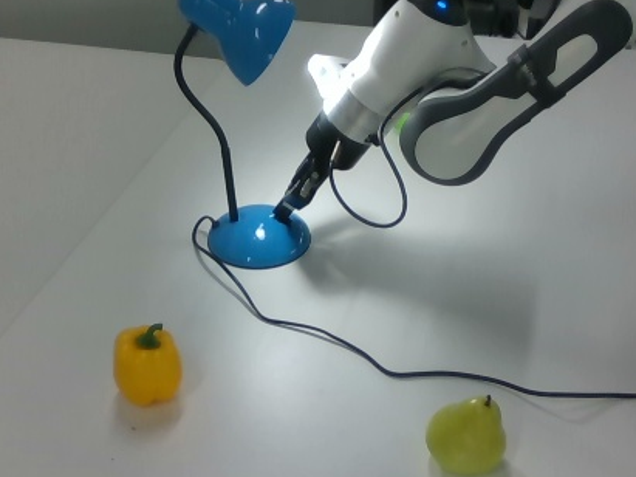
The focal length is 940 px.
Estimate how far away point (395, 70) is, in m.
1.04
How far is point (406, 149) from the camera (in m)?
1.02
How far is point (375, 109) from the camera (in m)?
1.08
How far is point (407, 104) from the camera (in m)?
1.08
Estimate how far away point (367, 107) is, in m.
1.08
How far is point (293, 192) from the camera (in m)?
1.16
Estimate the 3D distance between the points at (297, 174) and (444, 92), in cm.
24.7
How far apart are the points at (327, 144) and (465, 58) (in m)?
0.19
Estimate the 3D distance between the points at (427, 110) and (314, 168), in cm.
20.5
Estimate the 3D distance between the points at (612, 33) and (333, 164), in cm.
36.1
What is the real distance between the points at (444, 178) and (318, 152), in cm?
19.2
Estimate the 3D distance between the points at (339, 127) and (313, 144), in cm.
5.1
